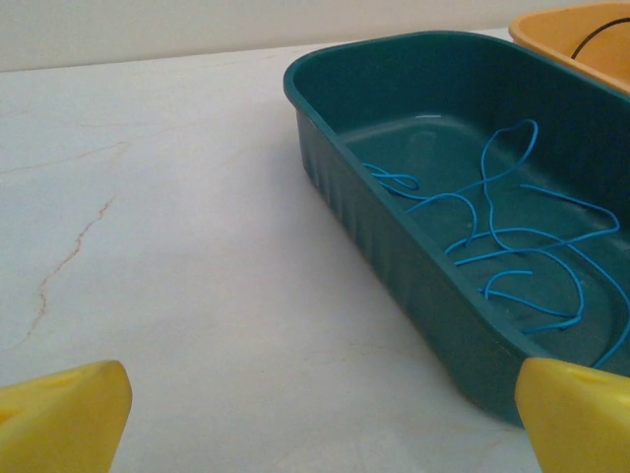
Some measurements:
The camera is separated from the orange bin at (554, 33) by 31.3cm.
The camera is separated from the teal bin at (411, 103) by 29.2cm.
Relative to where the jaws point in the wrist view, the orange bin at (554, 33) is 8.5cm up.
To face the teal bin at (411, 103) head-on, the hand should translate 7.0cm right and 3.5cm up.
Relative to the jaws, the side-to-side position of the orange bin at (554, 33) is 19.2cm right.
